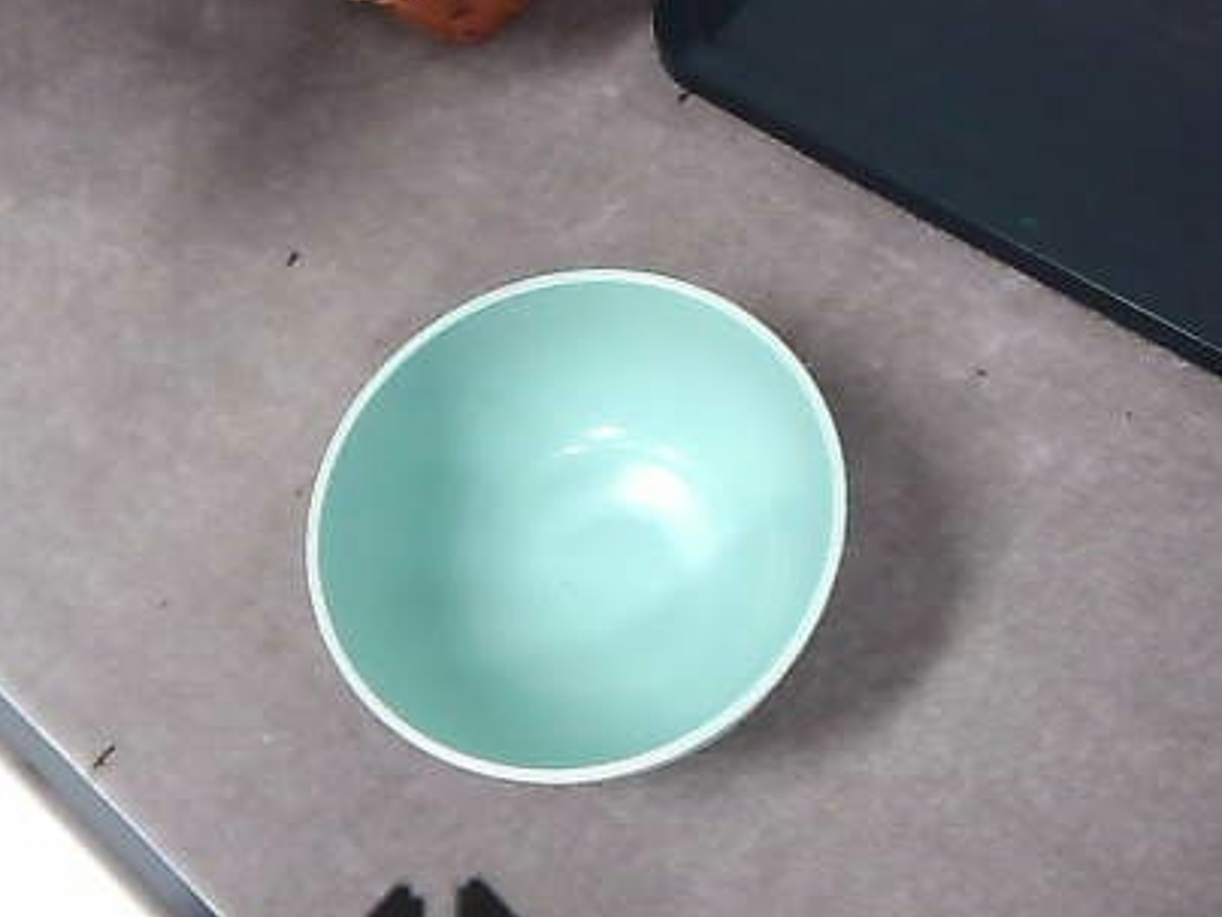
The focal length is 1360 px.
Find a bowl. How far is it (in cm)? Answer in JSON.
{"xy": [579, 506], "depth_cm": 35.6}
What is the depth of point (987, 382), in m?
0.335
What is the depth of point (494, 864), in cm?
33.6
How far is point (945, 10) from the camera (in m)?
0.367
